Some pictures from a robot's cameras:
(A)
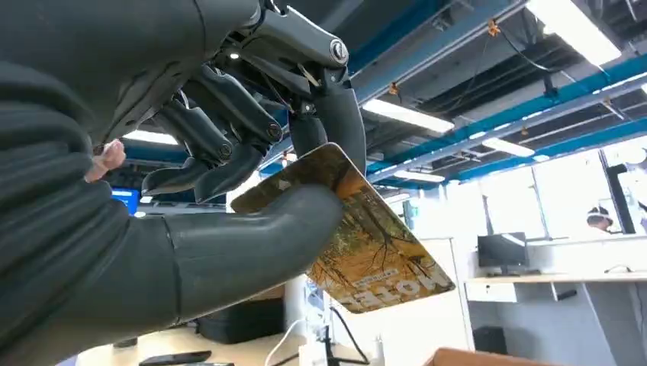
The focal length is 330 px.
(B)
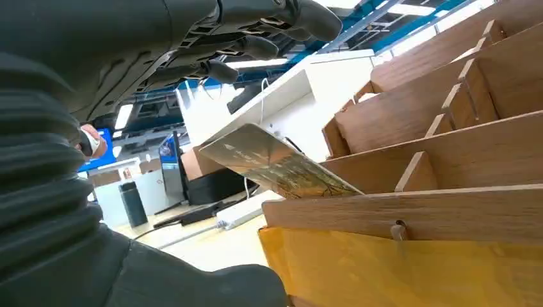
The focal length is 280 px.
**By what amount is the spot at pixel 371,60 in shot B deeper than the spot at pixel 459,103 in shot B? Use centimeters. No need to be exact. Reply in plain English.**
The depth of the spot at pixel 371,60 in shot B exceeds that of the spot at pixel 459,103 in shot B by 49 centimeters.

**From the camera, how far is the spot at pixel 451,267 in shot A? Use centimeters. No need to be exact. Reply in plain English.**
The range from the camera to the spot at pixel 451,267 in shot A is 58 centimeters.

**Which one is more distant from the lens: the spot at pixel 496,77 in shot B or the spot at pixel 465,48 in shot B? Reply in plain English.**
When the spot at pixel 496,77 in shot B and the spot at pixel 465,48 in shot B are compared by camera distance, the farther is the spot at pixel 465,48 in shot B.

